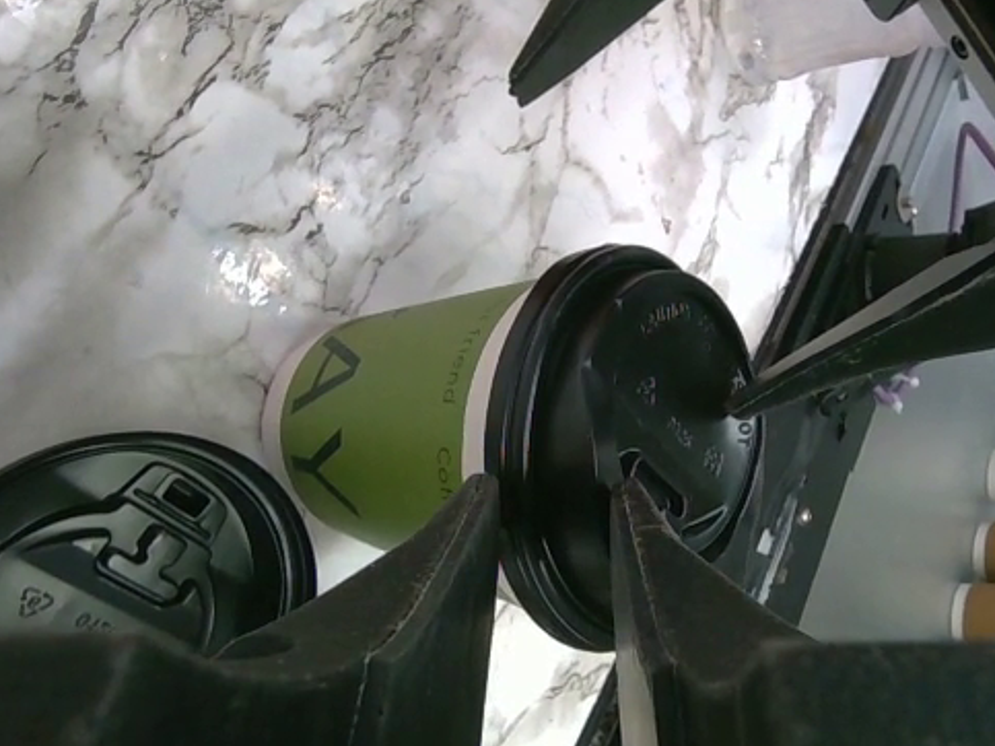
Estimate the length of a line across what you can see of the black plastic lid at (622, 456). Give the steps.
Real size ≈ 8.4 cm
Endpoints: (597, 648), (649, 251)
Apparent size = sqrt((649 - 597)^2 + (648 - 251)^2) = 400 px
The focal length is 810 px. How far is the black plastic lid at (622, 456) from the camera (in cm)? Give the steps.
Depth = focal length * real size / apparent size = 810 * 8.4 / 400 = 17.0 cm
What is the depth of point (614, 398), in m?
0.161
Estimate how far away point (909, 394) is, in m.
0.669
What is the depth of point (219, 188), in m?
0.217
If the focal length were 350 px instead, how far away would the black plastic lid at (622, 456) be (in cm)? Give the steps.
Depth = focal length * real size / apparent size = 350 * 8.4 / 400 = 7.3 cm
